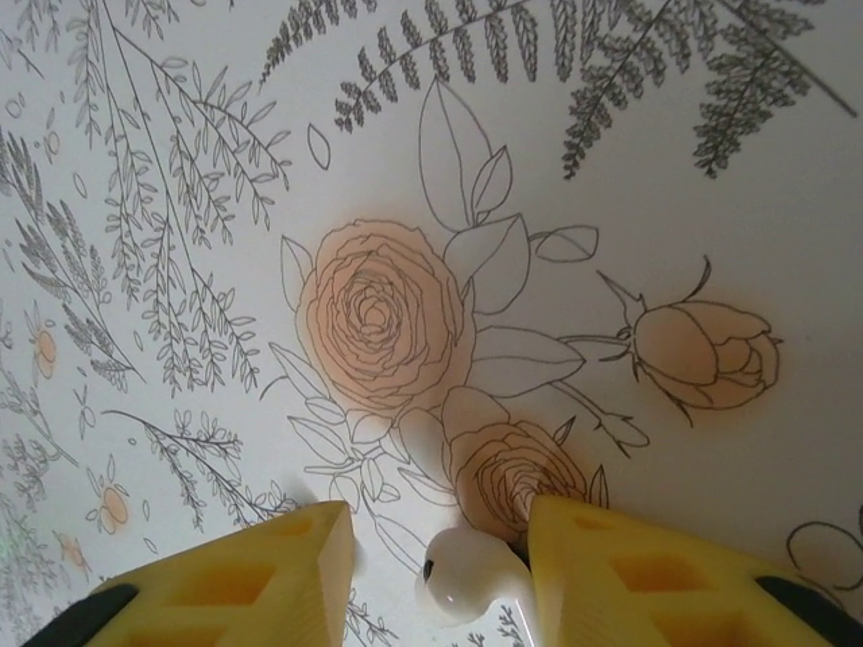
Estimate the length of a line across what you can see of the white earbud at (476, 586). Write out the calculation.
Real span ≈ 1.6 cm
Opposite edges: (475, 619), (479, 531)
Span in the image = √((479 − 475)² + (619 − 531)²) = 88 px
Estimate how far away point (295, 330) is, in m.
0.115
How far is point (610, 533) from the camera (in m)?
0.075
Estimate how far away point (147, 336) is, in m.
0.145
